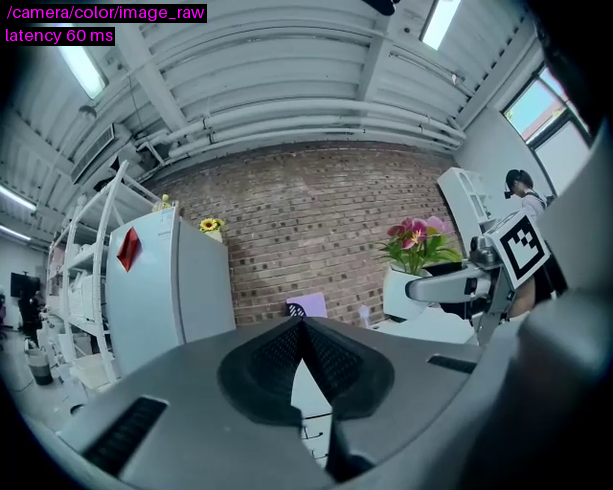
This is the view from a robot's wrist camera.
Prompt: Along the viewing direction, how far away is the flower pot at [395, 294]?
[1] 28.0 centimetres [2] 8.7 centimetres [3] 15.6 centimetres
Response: [3] 15.6 centimetres

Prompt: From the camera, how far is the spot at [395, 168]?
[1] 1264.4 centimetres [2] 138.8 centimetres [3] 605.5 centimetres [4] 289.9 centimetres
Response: [2] 138.8 centimetres

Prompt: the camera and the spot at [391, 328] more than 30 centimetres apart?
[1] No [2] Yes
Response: [2] Yes

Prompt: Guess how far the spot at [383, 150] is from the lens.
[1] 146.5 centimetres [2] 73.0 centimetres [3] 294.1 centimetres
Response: [1] 146.5 centimetres

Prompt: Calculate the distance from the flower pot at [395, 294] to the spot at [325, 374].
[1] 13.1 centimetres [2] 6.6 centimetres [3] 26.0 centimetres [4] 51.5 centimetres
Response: [1] 13.1 centimetres

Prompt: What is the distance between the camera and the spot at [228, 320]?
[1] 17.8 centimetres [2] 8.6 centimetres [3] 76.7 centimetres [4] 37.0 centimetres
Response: [3] 76.7 centimetres

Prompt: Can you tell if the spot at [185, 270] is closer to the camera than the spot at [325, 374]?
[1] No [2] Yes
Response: [1] No

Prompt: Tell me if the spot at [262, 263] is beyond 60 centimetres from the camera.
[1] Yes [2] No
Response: [1] Yes

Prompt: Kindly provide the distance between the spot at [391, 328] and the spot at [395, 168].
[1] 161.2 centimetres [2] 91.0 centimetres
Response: [1] 161.2 centimetres

